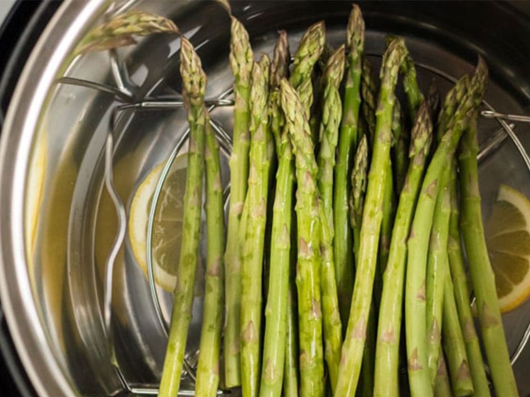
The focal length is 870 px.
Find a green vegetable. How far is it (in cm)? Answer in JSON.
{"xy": [189, 237], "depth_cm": 33.4}
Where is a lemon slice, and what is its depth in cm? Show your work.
Position in the image: (160, 222)
Edge pixels: (156, 282), (163, 163)
Size in pixels = √((163 - 156)² + (282 - 163)²) = 119 px
Actual size ≈ 5.0 cm
Distance = focal length × actual size / size in pixels = 870 × 5.0 / 119 = 36.6 cm
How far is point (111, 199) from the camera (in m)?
0.351
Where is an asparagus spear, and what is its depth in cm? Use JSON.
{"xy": [277, 267], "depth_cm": 31.1}
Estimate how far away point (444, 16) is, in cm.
35.7
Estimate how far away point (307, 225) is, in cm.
31.2
